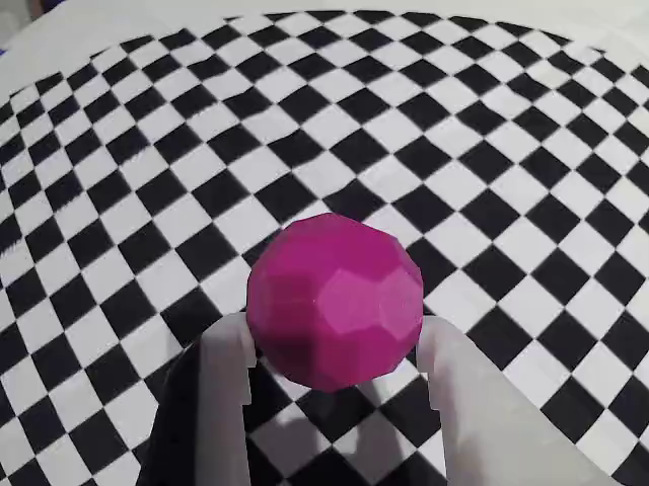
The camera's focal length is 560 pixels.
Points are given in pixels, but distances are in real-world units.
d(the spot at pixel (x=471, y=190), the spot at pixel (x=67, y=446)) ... 200 millimeters
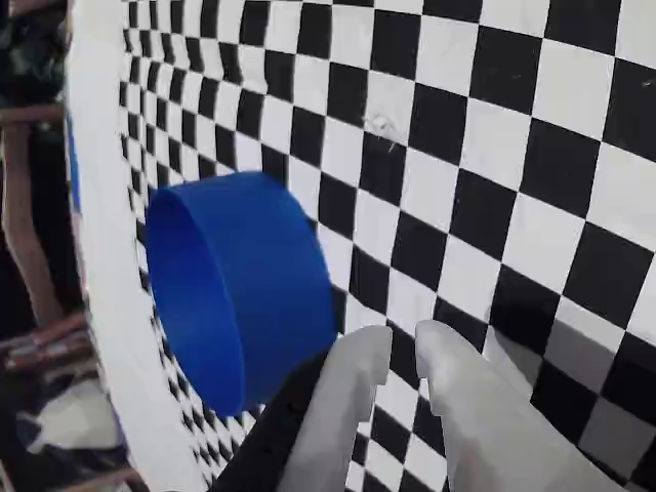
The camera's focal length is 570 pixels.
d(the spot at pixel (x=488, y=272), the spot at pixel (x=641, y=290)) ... 47 millimeters
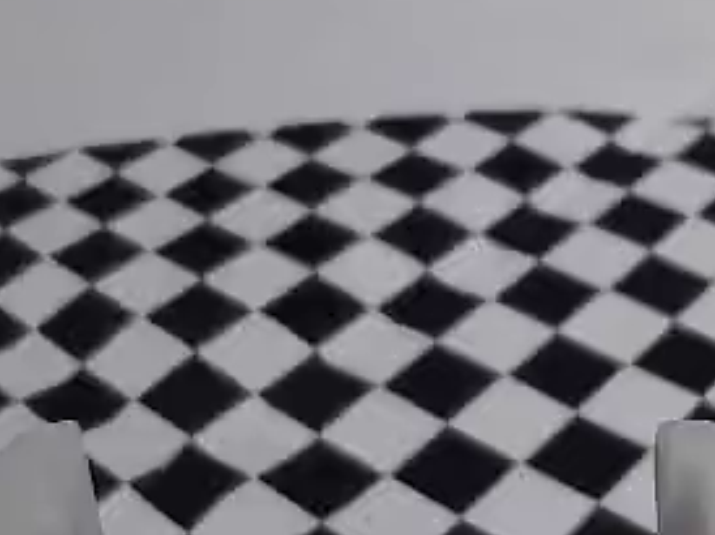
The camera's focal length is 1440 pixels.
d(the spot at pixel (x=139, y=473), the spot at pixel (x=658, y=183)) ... 167 millimeters
